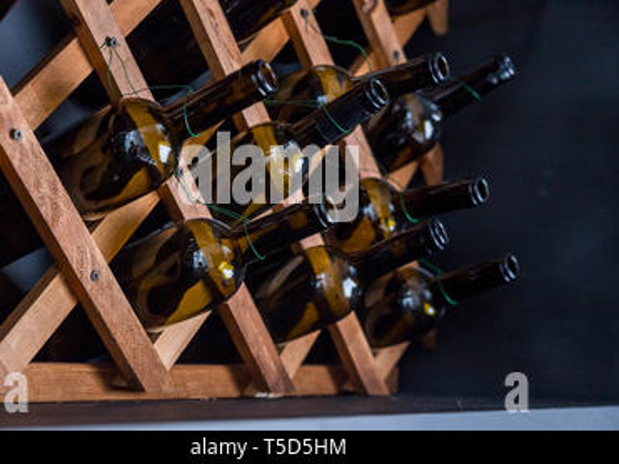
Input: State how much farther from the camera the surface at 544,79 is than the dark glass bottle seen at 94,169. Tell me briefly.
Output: About 35.0 cm.
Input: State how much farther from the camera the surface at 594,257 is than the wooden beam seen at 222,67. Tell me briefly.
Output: About 18.9 cm.
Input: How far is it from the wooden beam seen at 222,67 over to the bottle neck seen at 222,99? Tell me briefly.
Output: I'd say 12.1 cm.
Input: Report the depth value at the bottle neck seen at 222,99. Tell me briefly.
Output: Its depth is about 96.1 cm.
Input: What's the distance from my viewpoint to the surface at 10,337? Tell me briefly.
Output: Close to 90.9 cm.
